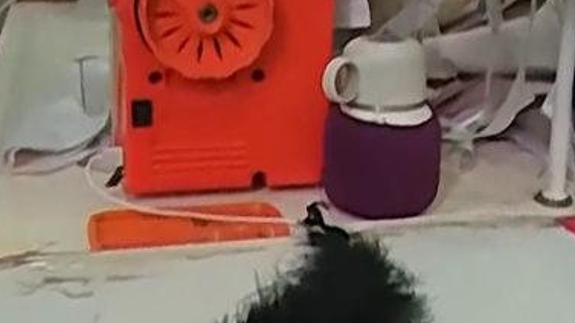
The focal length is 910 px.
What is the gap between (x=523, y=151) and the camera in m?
0.881

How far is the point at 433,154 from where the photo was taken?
71.5 cm

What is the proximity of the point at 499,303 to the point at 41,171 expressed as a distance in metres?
0.439

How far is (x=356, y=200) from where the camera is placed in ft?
2.381

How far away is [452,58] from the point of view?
91.3 centimetres

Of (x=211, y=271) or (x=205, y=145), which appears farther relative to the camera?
(x=205, y=145)

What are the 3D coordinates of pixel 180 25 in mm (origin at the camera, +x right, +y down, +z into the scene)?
(-77, -98, 656)

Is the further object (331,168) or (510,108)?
(510,108)

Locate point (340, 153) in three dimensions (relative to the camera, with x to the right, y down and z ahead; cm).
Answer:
(4.2, -0.7, 71.5)

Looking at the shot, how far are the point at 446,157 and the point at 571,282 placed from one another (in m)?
0.256

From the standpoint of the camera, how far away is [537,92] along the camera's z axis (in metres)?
0.847

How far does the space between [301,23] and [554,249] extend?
0.821 feet

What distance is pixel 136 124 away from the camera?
0.702 meters

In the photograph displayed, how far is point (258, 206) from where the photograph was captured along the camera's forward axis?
0.733 metres

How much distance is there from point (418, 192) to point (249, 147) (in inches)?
5.45

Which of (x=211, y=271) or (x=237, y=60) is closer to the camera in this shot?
(x=211, y=271)

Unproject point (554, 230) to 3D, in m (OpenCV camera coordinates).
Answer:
(0.187, 0.049, 0.633)

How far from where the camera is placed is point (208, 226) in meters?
0.697

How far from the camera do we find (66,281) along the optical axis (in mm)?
547

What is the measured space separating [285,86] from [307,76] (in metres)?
0.018

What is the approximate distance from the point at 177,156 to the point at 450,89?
373 mm

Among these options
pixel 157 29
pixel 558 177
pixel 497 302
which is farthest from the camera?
pixel 558 177

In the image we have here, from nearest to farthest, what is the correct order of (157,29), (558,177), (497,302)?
1. (497,302)
2. (157,29)
3. (558,177)
